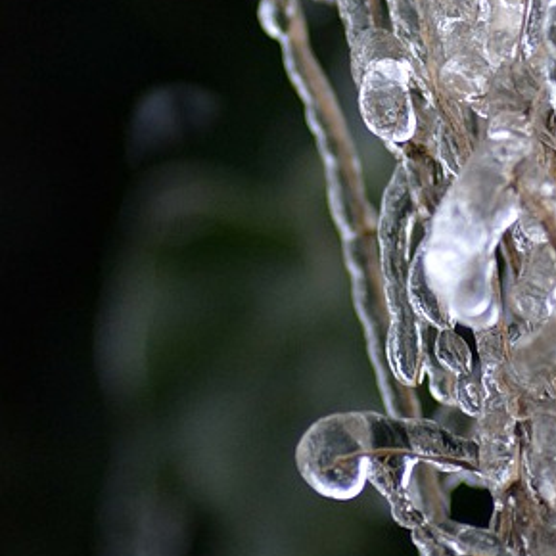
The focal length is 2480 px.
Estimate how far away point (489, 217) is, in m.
0.367
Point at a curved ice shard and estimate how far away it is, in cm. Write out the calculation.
Pixel: (472, 236)
Edge pixels: (455, 321), (489, 140)
Apparent size = sqrt((489 - 455)**2 + (321 - 140)**2) = 184 px
Physical size ~ 2.7 cm
Depth = focal length * physical size / apparent size = 2480 * 2.7 / 184 = 36.4 cm
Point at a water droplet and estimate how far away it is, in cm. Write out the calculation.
Pixel: (388, 100)
Edge pixels: (380, 58), (395, 142)
Apparent size = sqrt((395 - 380)**2 + (142 - 58)**2) = 85 px
Physical size ~ 1.5 cm
Depth = focal length * physical size / apparent size = 2480 * 1.5 / 85 = 43.8 cm
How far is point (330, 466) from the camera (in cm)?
41.4
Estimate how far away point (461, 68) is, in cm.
42.5
